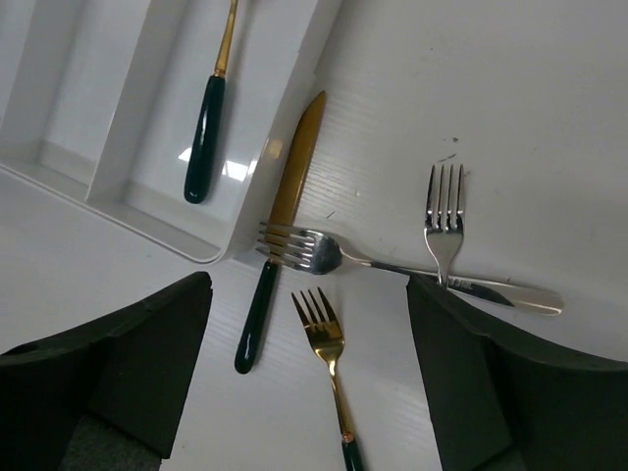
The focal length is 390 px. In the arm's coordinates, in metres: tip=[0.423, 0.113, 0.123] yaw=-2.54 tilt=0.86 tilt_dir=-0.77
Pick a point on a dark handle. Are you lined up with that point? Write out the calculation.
Dark handle: pixel (206, 136)
Spot straight below the gripper: (349, 256)
Offset right in the image ≈ -0.090 m
Offset up in the image ≈ 0.077 m
Image right, in the arm's axes = (cos(yaw), sin(yaw)) = (cos(-2.54), sin(-2.54)) = (-0.824, -0.566)
Image up, in the arm's axes = (-sin(yaw), cos(yaw)) = (0.566, -0.824)
Move = offset right * image right + offset up * image up = -0.090 * (-0.824, -0.566) + 0.077 * (0.566, -0.824) = (0.118, -0.013) m
New position = tip + move = (0.423, 0.113) + (0.118, -0.013) = (0.541, 0.100) m
Length of the move = sqrt(0.118^2 + (-0.013)^2) = 0.119 m
Lined up (within 0.02 m)? 0.119 >= 0.02, so no
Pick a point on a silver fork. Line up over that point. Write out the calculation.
Silver fork: pixel (444, 231)
Spot straight below the gripper: (349, 256)
Offset right in the image ≈ 0.058 m
Offset up in the image ≈ 0.018 m
Image right, in the arm's axes = (cos(yaw), sin(yaw)) = (cos(-2.54), sin(-2.54)) = (-0.824, -0.566)
Image up, in the arm's axes = (-sin(yaw), cos(yaw)) = (0.566, -0.824)
Move = offset right * image right + offset up * image up = 0.058 * (-0.824, -0.566) + 0.018 * (0.566, -0.824) = (-0.038, -0.048) m
New position = tip + move = (0.423, 0.113) + (-0.038, -0.048) = (0.385, 0.065) m
Length of the move = sqrt((-0.038)^2 + (-0.048)^2) = 0.061 m
Lined up to begin with (within 0.02 m)? 0.061 >= 0.02, so no
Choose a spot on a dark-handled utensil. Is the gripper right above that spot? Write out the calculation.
Dark-handled utensil: pixel (306, 134)
Spot straight below the gripper: (349, 256)
Offset right in the image ≈ -0.028 m
Offset up in the image ≈ 0.078 m
Image right, in the arm's axes = (cos(yaw), sin(yaw)) = (cos(-2.54), sin(-2.54)) = (-0.824, -0.566)
Image up, in the arm's axes = (-sin(yaw), cos(yaw)) = (0.566, -0.824)
Move = offset right * image right + offset up * image up = -0.028 * (-0.824, -0.566) + 0.078 * (0.566, -0.824) = (0.067, -0.048) m
New position = tip + move = (0.423, 0.113) + (0.067, -0.048) = (0.490, 0.065) m
Length of the move = sqrt(0.067^2 + (-0.048)^2) = 0.082 m
Lined up (within 0.02 m)? 0.082 >= 0.02, so no
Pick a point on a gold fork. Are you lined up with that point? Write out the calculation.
Gold fork: pixel (324, 331)
Spot straight below the gripper: (349, 256)
Offset right in the image ≈ -0.016 m
Offset up in the image ≈ -0.050 m
Image right, in the arm's axes = (cos(yaw), sin(yaw)) = (cos(-2.54), sin(-2.54)) = (-0.824, -0.566)
Image up, in the arm's axes = (-sin(yaw), cos(yaw)) = (0.566, -0.824)
Move = offset right * image right + offset up * image up = -0.016 * (-0.824, -0.566) + (-0.050) * (0.566, -0.824) = (-0.015, 0.050) m
New position = tip + move = (0.423, 0.113) + (-0.015, 0.050) = (0.408, 0.163) m
Length of the move = sqrt((-0.015)^2 + 0.050^2) = 0.052 m
Lined up (within 0.02 m)? 0.052 >= 0.02, so no
